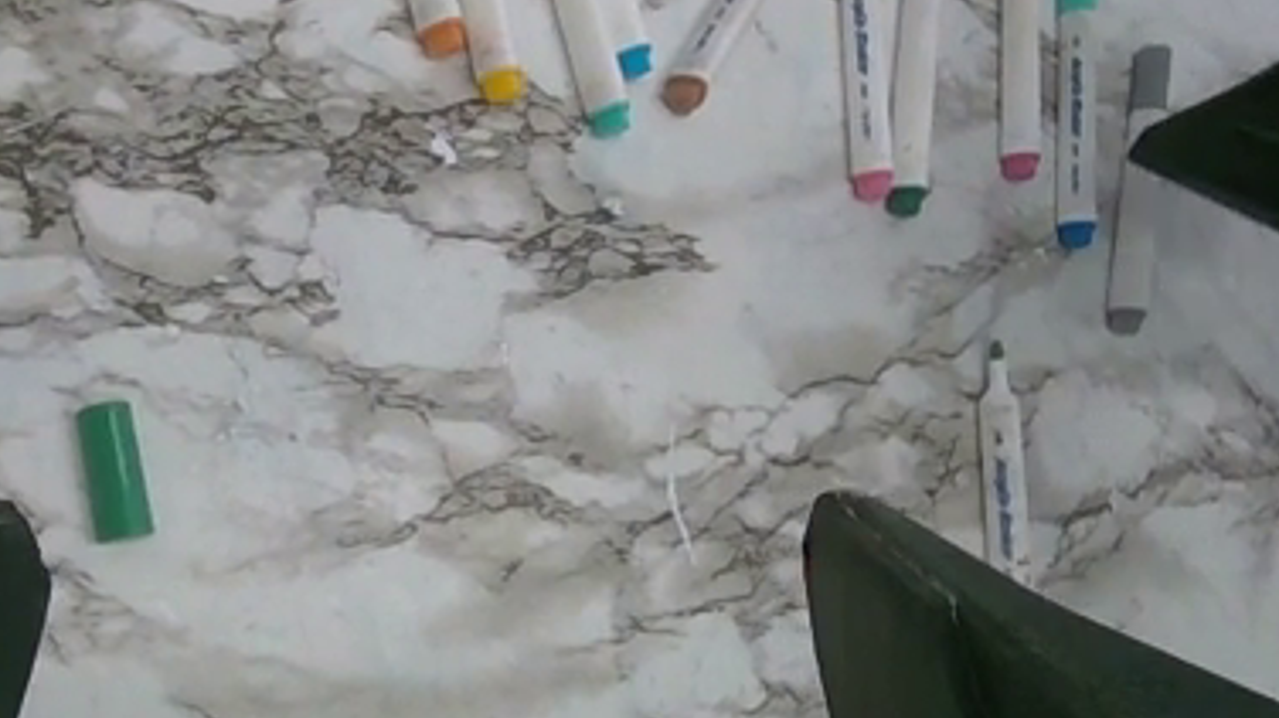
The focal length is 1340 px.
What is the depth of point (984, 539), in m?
0.43
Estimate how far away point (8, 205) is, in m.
0.30
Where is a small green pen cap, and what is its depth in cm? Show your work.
Location: (113, 471)
Edges: (99, 403), (126, 540)
Span in pixels = √((126 − 99)² + (540 − 403)²) = 140 px
Real span ≈ 3.1 cm
Depth = focal length × real span / span in pixels = 1340 × 3.1 / 140 = 29.7 cm
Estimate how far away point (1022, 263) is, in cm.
46.7
